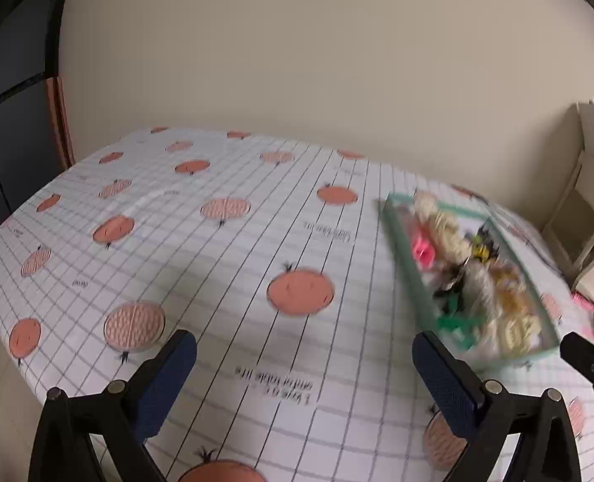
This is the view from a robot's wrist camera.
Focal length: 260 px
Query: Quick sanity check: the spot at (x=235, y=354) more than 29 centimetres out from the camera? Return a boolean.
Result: False
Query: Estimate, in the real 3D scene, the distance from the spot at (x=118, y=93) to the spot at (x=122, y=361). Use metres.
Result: Straight line: 0.894 metres.
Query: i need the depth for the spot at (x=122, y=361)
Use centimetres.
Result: Somewhere near 17.7 centimetres.
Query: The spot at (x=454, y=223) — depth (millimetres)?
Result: It's 304 millimetres away.
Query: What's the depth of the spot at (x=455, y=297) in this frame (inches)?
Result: It's 9.8 inches away.
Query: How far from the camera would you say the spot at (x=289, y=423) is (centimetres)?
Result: Somewhere near 16.2 centimetres.
